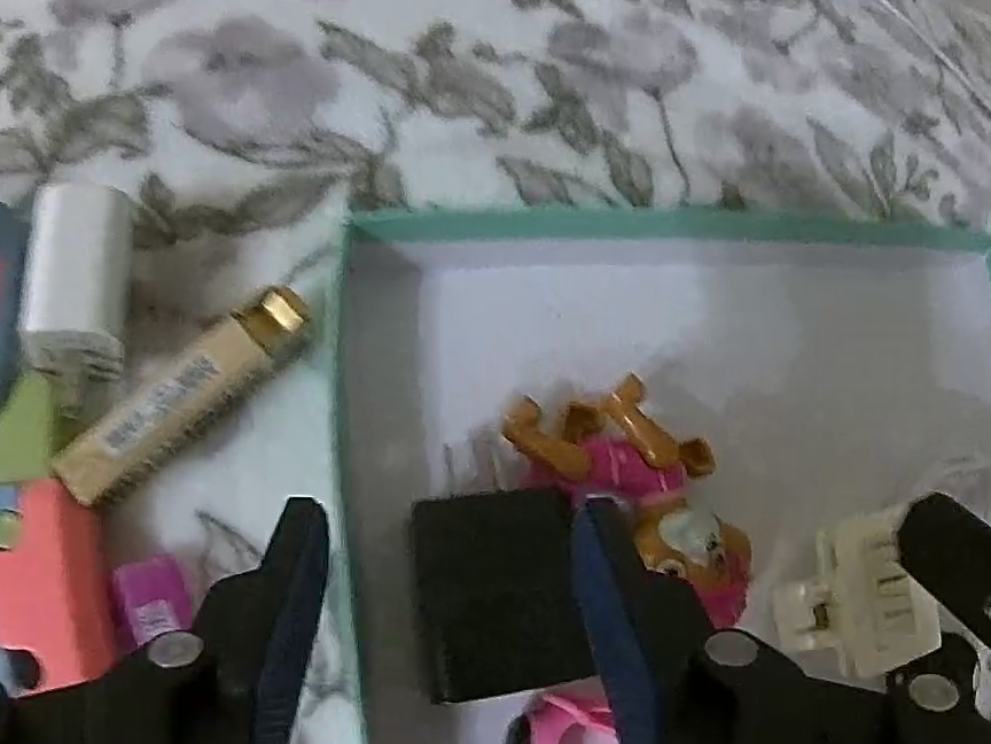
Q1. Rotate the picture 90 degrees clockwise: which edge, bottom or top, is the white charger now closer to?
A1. Top.

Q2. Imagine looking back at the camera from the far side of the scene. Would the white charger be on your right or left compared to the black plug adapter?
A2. Right.

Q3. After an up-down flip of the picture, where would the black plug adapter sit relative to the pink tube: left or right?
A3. Right.

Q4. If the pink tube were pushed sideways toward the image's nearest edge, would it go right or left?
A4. Left.

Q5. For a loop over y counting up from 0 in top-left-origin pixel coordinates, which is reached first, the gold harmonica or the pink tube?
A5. The gold harmonica.

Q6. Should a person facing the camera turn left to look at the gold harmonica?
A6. No.

